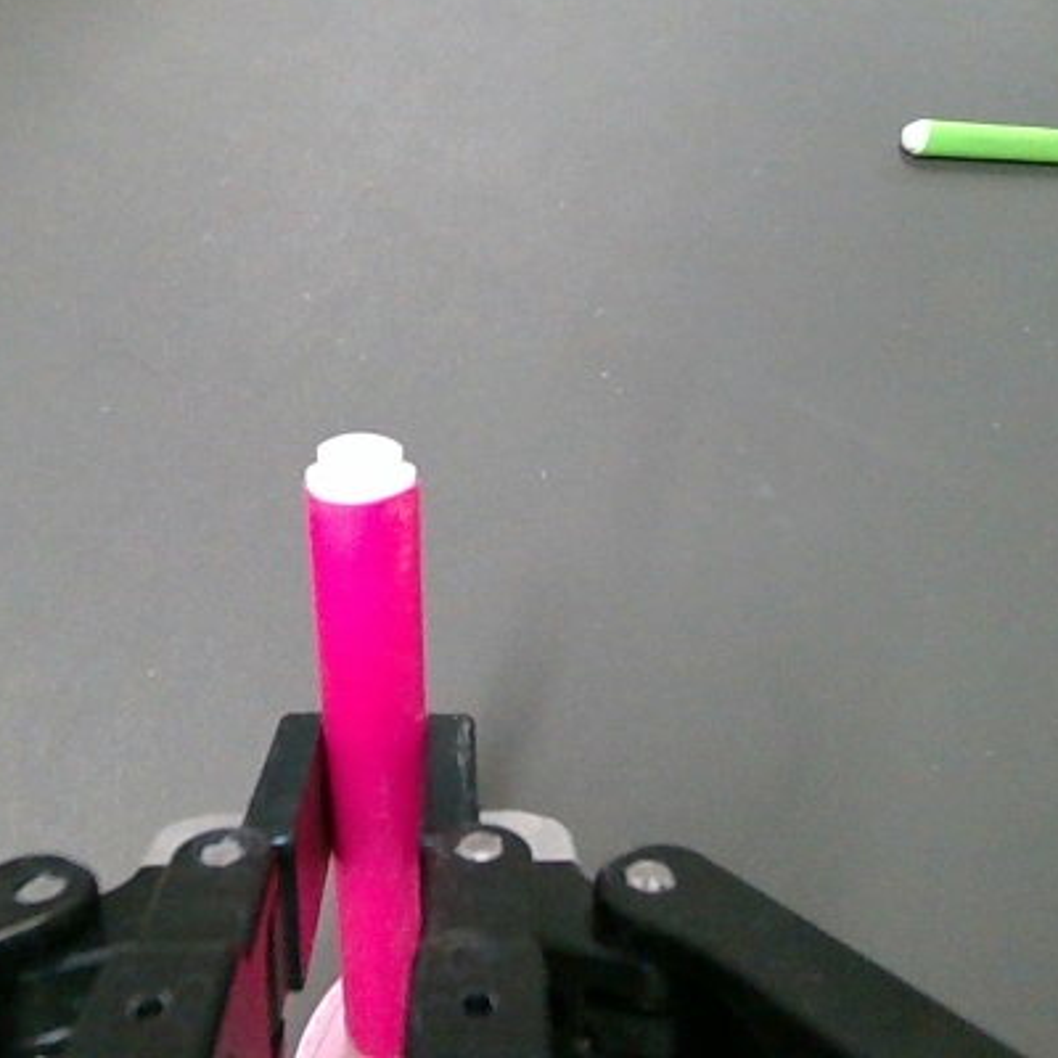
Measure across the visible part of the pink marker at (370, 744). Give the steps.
Physical size ~ 1.3 cm
Endpoints: (327, 748), (425, 741)
Size in the image = sqrt((425 - 327)**2 + (748 - 741)**2) = 98 px
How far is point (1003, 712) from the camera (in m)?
0.347
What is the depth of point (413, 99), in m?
0.433
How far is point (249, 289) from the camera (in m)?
0.374
